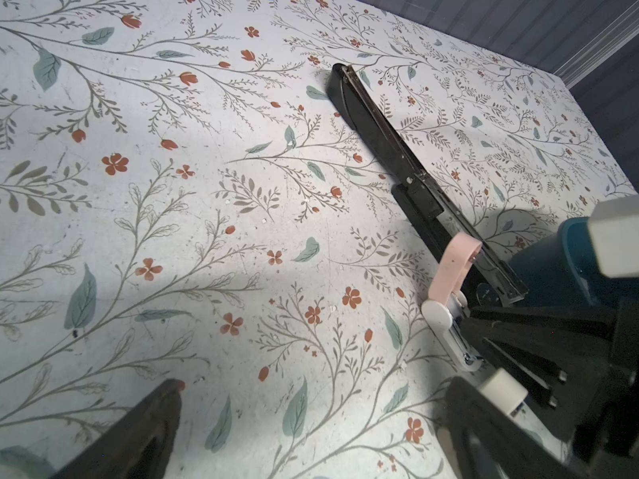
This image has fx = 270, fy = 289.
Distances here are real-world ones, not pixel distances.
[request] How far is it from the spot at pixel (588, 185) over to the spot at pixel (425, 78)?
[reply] 32.7 cm
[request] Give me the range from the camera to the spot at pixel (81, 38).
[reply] 21.8 cm
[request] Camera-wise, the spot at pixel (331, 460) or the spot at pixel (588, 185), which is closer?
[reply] the spot at pixel (331, 460)
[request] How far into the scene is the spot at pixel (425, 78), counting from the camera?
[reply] 40.3 cm
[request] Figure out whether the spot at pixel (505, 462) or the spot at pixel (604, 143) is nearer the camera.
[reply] the spot at pixel (505, 462)
